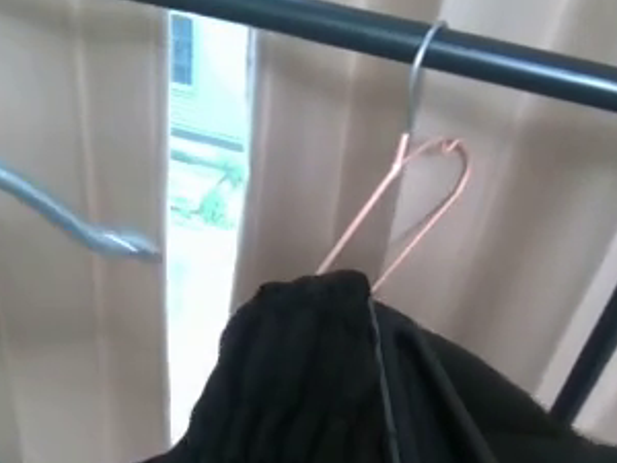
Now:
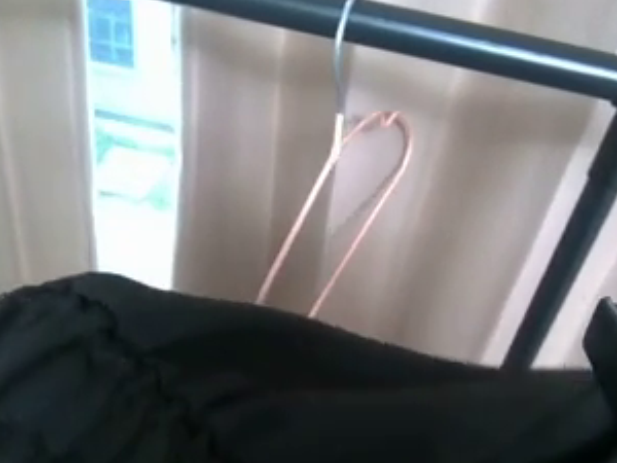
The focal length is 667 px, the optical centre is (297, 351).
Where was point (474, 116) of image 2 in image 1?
[541, 139]
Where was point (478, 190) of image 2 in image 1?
[543, 211]
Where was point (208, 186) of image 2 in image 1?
[277, 201]
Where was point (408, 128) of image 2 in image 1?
[467, 155]
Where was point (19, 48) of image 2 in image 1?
[107, 68]
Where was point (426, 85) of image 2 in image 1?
[495, 108]
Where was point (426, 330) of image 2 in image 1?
[485, 348]
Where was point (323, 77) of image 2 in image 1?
[394, 99]
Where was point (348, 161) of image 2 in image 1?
[410, 180]
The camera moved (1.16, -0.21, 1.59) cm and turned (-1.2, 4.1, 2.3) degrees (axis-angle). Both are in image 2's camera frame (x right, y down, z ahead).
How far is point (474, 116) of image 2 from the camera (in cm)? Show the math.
Match in image 1: (541, 139)
Lens distortion: small
Without the rotation = (541, 139) rotated by (1.2, -4.1, -2.3) degrees = (481, 120)
Disparity in x = 481 - 474 = 7 px, too small to triangulate
Estimated depth ≈ 54.3 cm
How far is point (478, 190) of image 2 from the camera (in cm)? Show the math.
Match in image 1: (543, 211)
Lens distortion: small
Without the rotation = (543, 211) rotated by (1.2, -4.1, -2.3) degrees = (485, 191)
Disparity in x = 485 - 478 = 7 px, too small to triangulate
Estimated depth ≈ 59.8 cm
